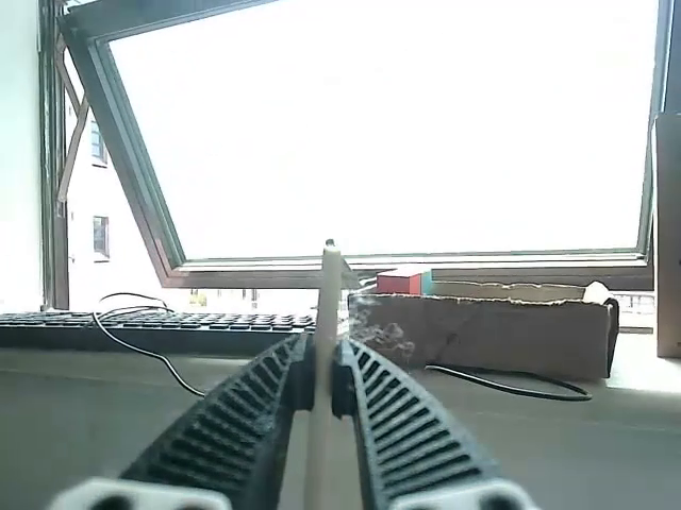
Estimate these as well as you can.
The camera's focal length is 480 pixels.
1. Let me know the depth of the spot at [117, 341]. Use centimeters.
44.3 cm.
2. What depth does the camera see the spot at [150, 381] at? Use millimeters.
The spot at [150, 381] sits about 433 mm away.
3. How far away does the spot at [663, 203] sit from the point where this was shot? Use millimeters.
I'd estimate 369 mm.
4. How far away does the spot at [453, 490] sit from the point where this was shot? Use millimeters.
78 mm.
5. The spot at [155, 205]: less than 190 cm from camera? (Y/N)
Y.
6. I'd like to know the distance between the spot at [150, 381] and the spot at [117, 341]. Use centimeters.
I'd say 5.0 cm.
